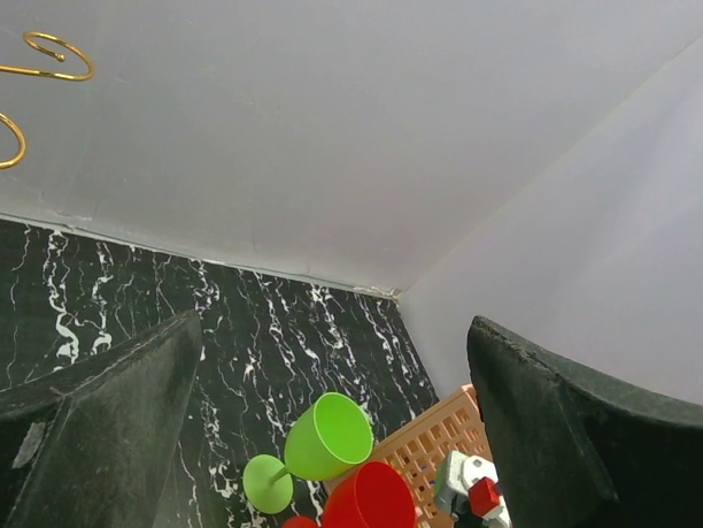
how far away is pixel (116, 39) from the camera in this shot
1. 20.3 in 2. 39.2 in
1
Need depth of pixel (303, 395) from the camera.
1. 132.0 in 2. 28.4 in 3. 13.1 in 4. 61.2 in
2
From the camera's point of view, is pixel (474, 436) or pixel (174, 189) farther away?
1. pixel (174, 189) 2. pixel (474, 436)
1
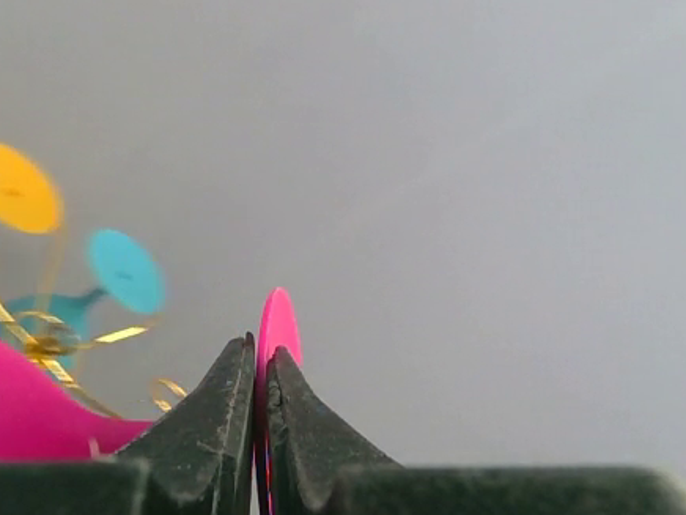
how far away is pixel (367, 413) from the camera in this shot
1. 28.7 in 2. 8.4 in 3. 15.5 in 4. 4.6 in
1
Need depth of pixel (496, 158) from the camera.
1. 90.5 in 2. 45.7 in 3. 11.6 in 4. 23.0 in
4
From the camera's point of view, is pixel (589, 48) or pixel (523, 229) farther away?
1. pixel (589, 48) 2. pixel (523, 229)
2
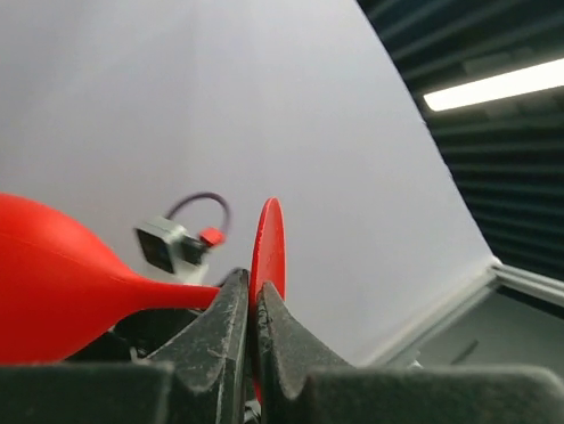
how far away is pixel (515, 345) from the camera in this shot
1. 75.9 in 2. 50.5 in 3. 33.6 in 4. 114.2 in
4
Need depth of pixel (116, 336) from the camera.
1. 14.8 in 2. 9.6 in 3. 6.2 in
1
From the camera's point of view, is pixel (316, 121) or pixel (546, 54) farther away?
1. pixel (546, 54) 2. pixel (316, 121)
1
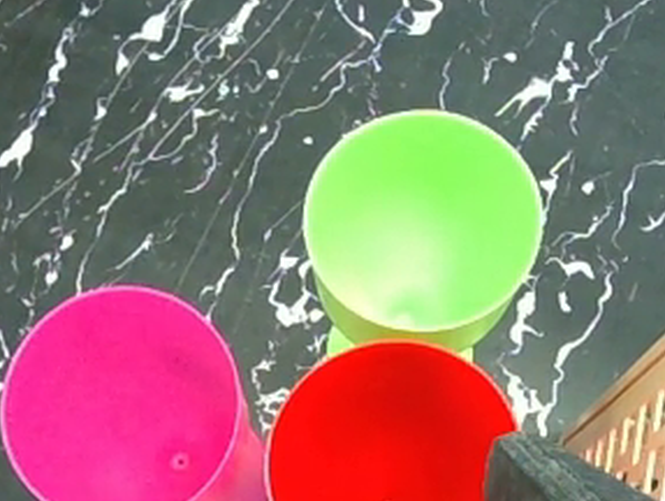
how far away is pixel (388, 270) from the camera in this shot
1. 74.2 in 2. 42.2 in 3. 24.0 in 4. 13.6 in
4
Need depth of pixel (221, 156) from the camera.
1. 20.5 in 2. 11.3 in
1
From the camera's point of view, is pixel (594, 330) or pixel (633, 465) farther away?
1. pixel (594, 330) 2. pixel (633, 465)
1
